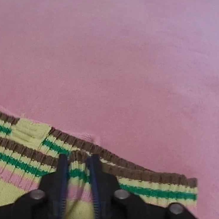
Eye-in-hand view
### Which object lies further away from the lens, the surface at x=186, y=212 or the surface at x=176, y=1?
The surface at x=176, y=1.

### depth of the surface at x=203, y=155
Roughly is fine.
Approx. 15 centimeters.

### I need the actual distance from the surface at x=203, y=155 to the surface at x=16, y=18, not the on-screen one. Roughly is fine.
Approx. 39 centimeters.

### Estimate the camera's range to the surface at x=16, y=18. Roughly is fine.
Approx. 30 centimeters.

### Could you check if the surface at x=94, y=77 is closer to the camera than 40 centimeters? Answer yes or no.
Yes.

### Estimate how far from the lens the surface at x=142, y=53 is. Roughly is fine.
Approx. 22 centimeters.

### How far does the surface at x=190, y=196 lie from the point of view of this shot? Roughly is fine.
Approx. 12 centimeters.

